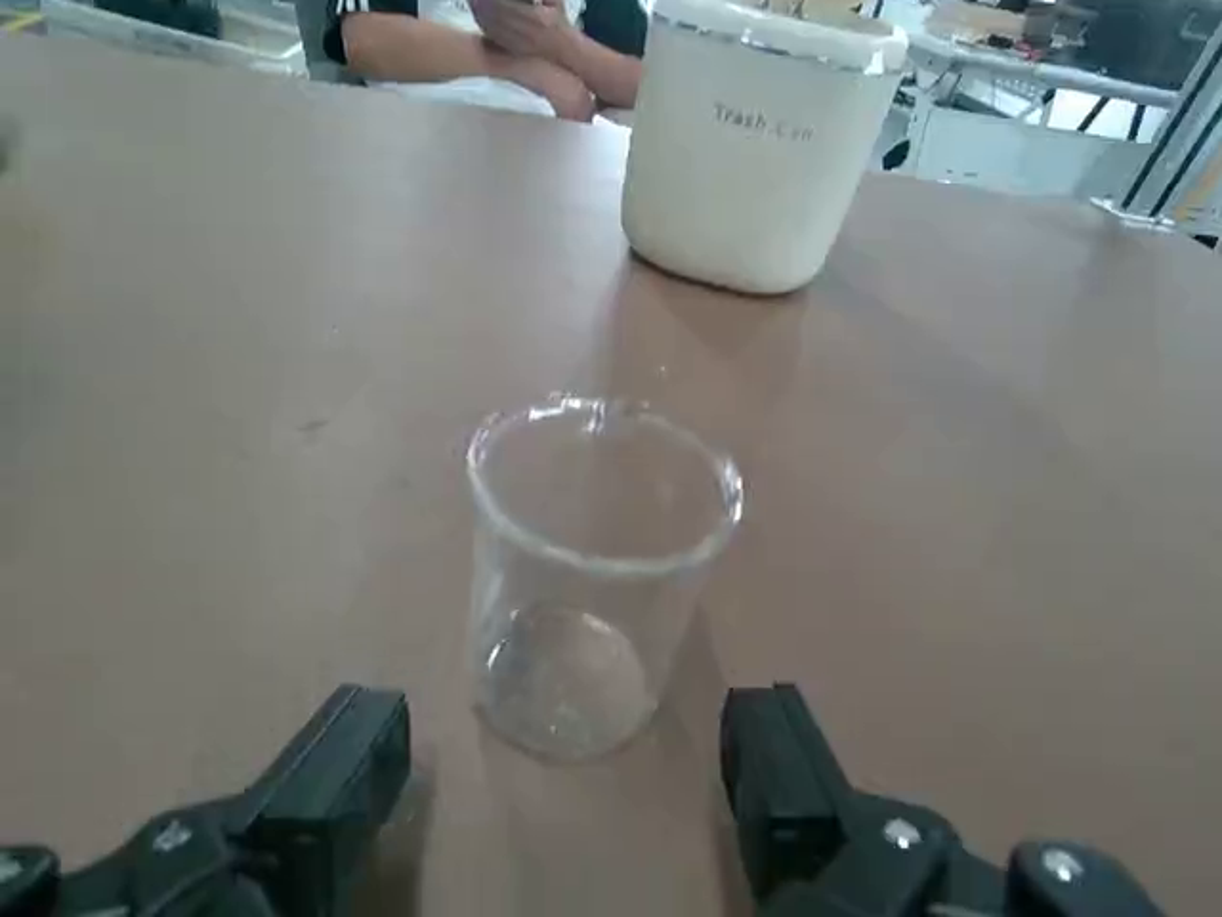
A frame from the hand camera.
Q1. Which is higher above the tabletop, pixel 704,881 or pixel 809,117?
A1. pixel 809,117

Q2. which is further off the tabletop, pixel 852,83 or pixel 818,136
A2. pixel 852,83

